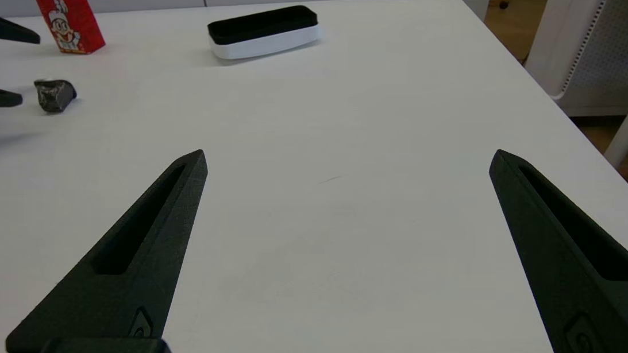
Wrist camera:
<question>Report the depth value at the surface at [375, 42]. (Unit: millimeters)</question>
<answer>Approx. 477 mm</answer>
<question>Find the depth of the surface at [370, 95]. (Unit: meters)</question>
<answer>Approx. 0.391 m</answer>
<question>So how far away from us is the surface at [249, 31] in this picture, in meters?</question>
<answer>Approx. 0.451 m</answer>
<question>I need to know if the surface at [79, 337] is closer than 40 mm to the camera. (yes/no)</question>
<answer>No</answer>
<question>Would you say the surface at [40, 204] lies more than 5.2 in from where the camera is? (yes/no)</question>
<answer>Yes</answer>
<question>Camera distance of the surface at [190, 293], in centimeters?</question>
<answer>Approx. 24.9 cm</answer>
